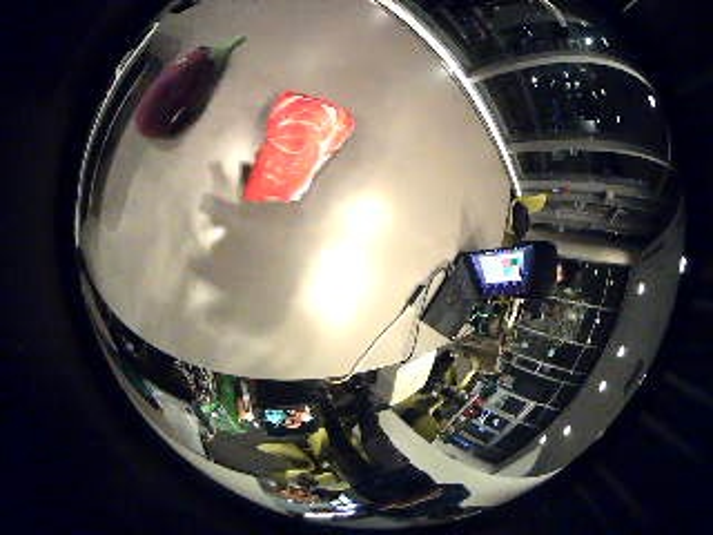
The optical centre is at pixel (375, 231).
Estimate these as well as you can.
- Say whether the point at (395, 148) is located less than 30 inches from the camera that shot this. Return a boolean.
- True
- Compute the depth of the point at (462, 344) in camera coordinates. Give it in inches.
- 47.0 inches
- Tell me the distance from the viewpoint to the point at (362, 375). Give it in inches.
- 47.3 inches
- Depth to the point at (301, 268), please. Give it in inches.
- 9.8 inches
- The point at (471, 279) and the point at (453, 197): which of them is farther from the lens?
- The point at (471, 279)
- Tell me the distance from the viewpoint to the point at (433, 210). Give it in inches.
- 16.7 inches
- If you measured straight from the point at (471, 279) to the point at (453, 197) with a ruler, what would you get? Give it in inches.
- 13.8 inches
